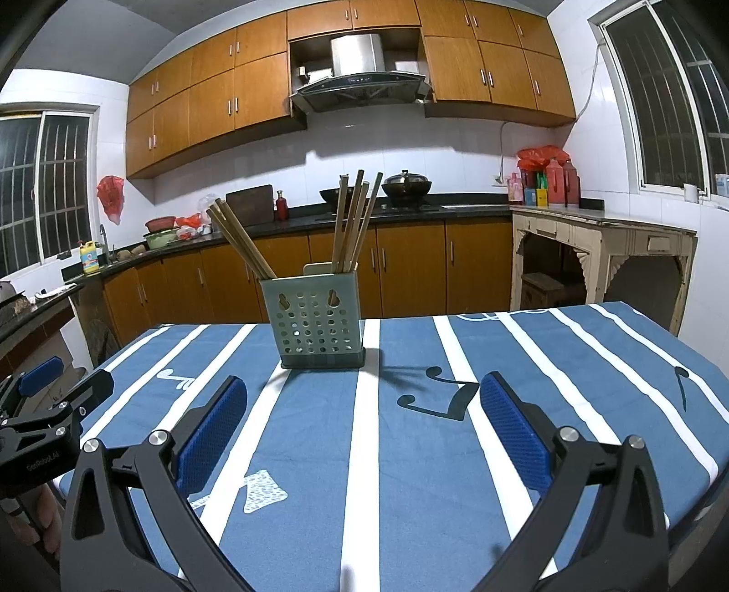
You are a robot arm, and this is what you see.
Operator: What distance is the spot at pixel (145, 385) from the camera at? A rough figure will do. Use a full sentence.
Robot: Seen from the camera, the spot at pixel (145, 385) lies at a depth of 36 centimetres.
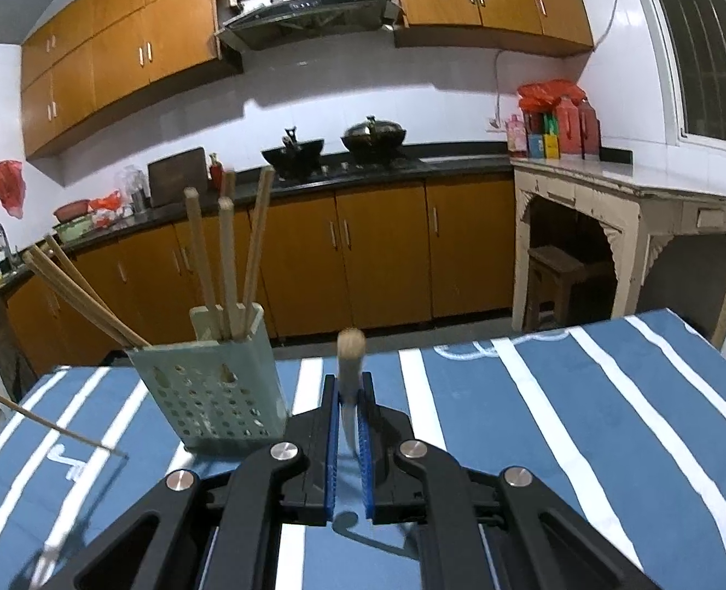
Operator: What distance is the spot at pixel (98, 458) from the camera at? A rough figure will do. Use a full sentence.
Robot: Seen from the camera, the spot at pixel (98, 458) lies at a depth of 29 centimetres.
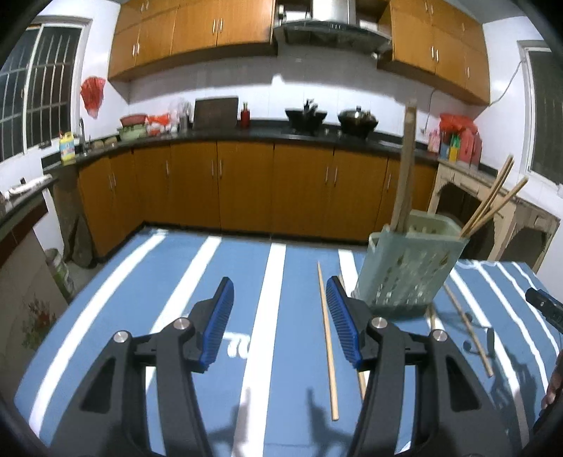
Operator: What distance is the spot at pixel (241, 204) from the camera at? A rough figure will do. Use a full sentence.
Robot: Seen from the camera, the spot at pixel (241, 204) lies at a depth of 153 centimetres.
